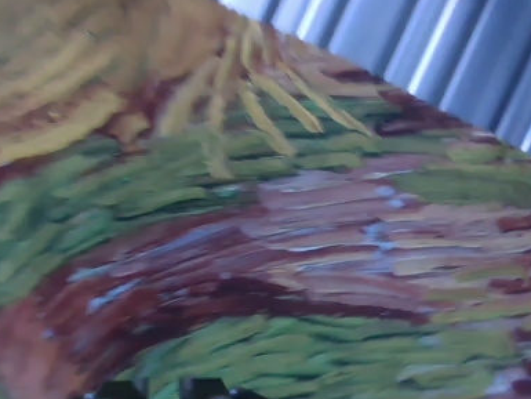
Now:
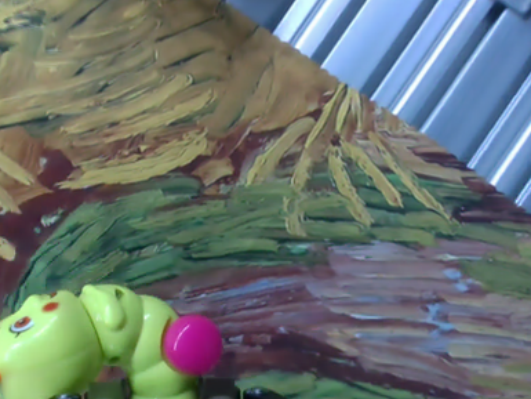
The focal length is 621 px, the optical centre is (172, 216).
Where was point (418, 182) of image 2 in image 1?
[335, 104]
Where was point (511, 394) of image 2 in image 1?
[464, 303]
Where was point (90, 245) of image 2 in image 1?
[19, 221]
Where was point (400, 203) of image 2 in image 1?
[320, 129]
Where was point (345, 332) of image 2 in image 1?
[287, 267]
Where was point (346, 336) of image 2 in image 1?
[289, 271]
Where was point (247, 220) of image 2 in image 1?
[171, 170]
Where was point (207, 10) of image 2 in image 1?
out of view
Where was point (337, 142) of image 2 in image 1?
[246, 77]
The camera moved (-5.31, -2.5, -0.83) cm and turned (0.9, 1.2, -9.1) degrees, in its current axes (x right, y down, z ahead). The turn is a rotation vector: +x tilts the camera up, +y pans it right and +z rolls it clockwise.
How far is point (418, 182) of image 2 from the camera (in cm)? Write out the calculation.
Match in image 1: (335, 104)
Lens distortion: small
Corrected for the turn = (335, 104) rotated by (-0.9, -1.2, 9.1) degrees = (336, 141)
Parallax in x = 336 − 418 = -82 px
Pixels from centre = 336 − 172 = 164 px
Depth = (focal length × move right − pixels from centre × move ahead) / parallax = (621 × (-5.31) − 164 × (-0.83)) / (-82) = (-3297.51 − (-136.12)) / (-82) = -3161.39 / (-82) = 38.6 cm
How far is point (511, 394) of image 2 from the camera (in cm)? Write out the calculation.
Match in image 1: (464, 303)
Lens distortion: small
Corrected for the turn = (464, 303) rotated by (-0.9, -1.2, 9.1) degrees = (431, 356)
Parallax in x = 431 − 511 = -80 px
Pixels from centre = 431 − 172 = 259 px
Depth = (focal length × move right − pixels from centre × move ahead) / parallax = (621 × (-5.31) − 259 × (-0.83)) / (-80) = (-3297.51 − (-214.97)) / (-80) = -3082.54 / (-80) = 38.5 cm
